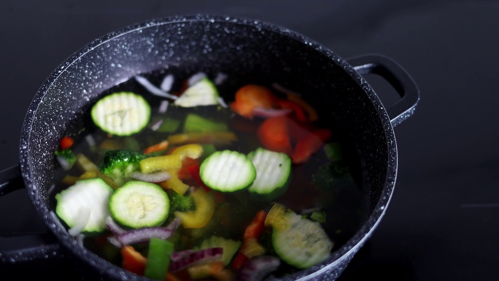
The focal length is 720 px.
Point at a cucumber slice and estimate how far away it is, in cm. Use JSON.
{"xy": [301, 242], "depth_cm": 50.4}
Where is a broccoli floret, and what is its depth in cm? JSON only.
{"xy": [120, 163], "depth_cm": 53.4}
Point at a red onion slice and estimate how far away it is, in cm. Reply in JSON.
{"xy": [149, 233], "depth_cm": 50.1}
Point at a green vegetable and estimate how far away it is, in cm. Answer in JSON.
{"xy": [139, 204], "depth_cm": 51.2}
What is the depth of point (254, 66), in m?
0.625
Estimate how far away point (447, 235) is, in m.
0.570
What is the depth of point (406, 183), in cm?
60.0
